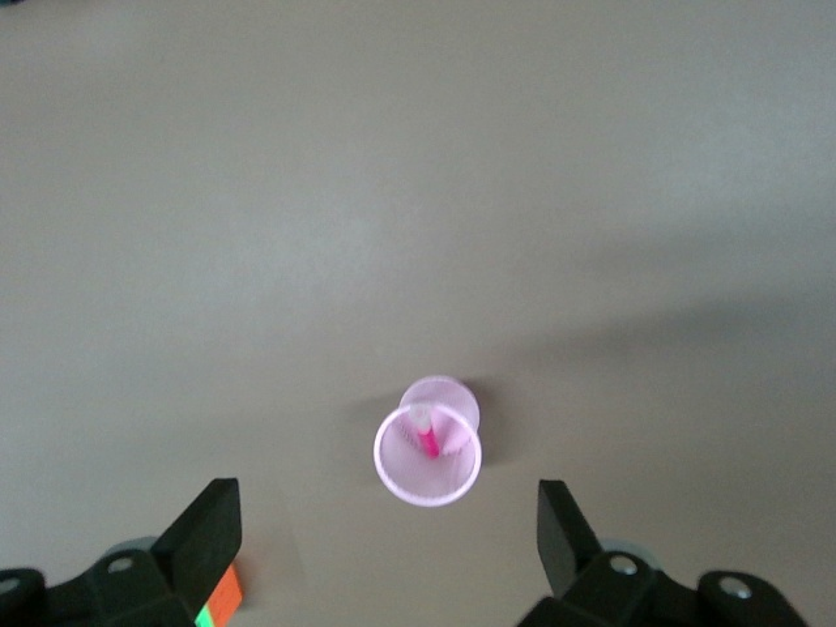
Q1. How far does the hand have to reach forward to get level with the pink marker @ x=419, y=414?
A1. 9.9 inches

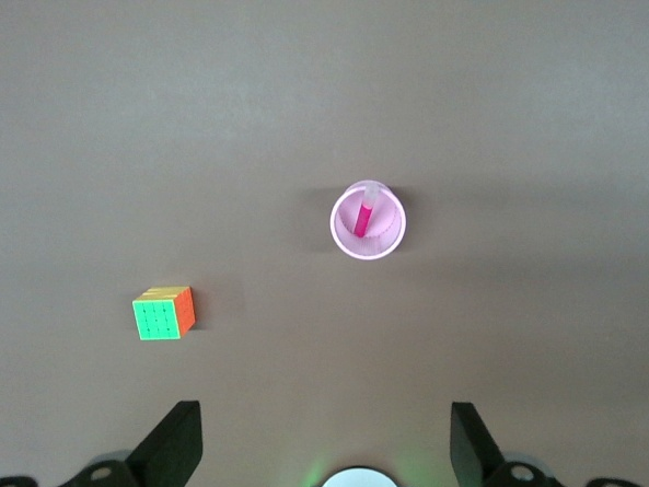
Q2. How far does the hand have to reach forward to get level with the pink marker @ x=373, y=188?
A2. 13.4 inches

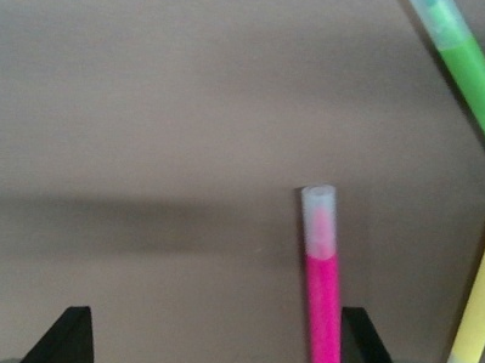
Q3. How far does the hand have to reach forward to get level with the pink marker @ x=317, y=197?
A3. 2.8 inches

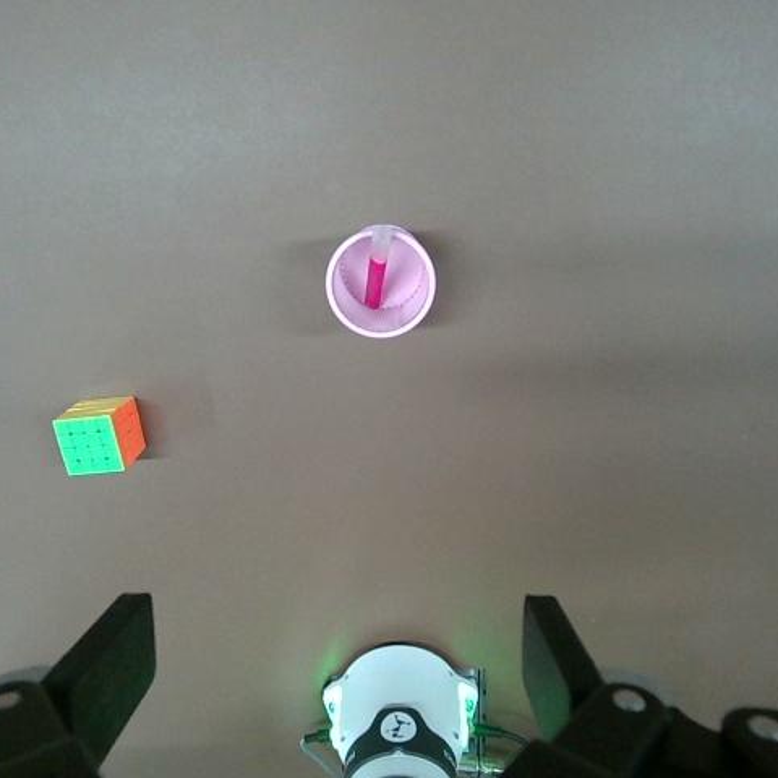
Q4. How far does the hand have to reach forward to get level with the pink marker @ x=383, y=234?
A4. 14.3 inches

